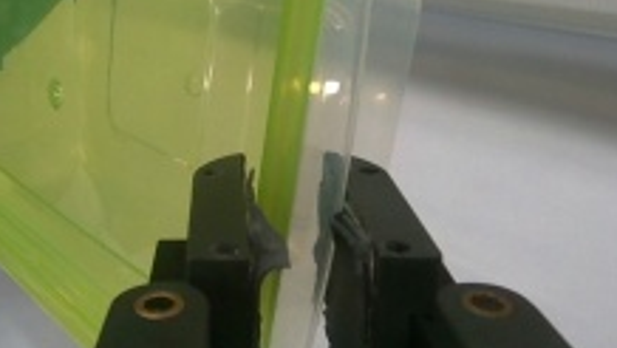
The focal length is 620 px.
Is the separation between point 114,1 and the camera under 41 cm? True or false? true
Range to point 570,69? around 26.4 cm
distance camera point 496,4 around 28.4 cm
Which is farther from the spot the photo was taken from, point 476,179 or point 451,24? point 451,24
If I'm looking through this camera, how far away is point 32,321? around 29.4 cm
